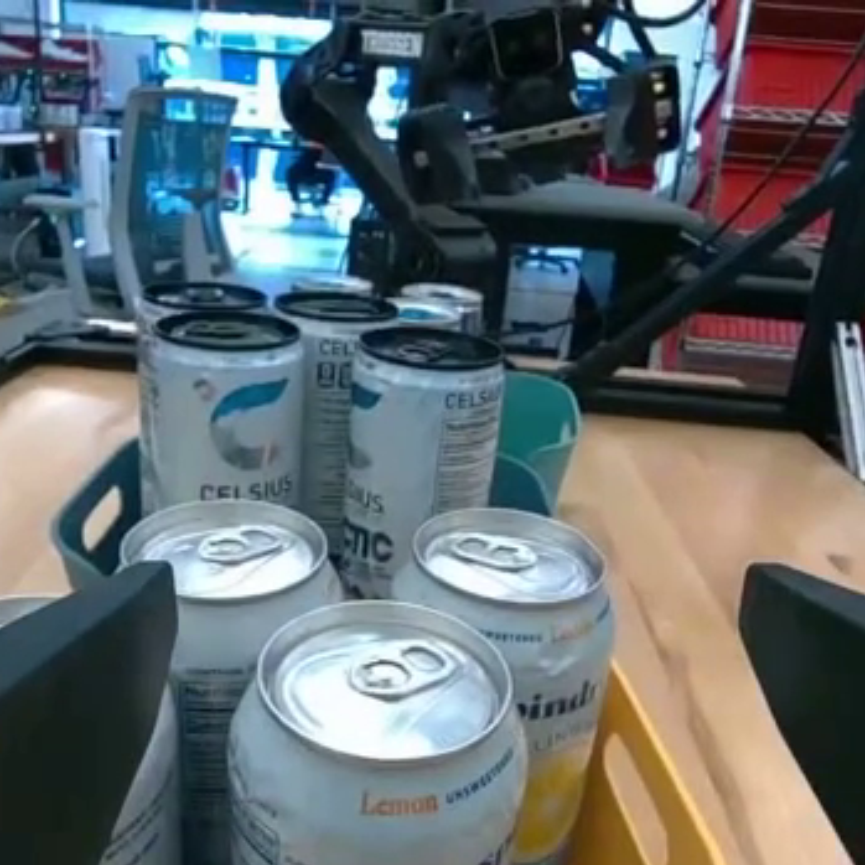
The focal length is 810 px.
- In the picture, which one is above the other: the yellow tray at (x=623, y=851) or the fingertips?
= the fingertips
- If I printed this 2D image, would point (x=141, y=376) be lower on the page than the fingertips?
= no
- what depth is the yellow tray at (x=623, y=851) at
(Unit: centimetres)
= 21.6
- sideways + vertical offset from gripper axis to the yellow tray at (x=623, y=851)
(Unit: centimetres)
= right 4.9, down 12.0
